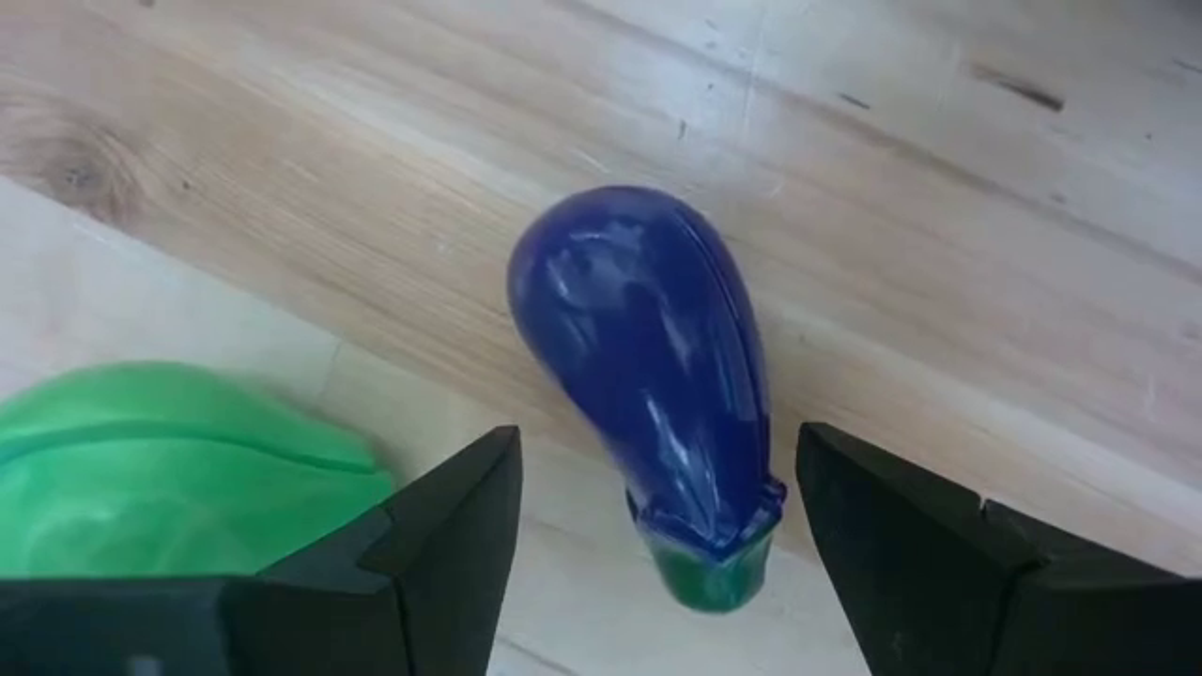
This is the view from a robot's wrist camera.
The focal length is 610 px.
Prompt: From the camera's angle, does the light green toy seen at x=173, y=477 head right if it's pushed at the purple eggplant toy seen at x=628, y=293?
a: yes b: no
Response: a

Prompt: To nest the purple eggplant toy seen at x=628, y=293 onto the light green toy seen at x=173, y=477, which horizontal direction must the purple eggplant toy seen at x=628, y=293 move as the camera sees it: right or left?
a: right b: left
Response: b

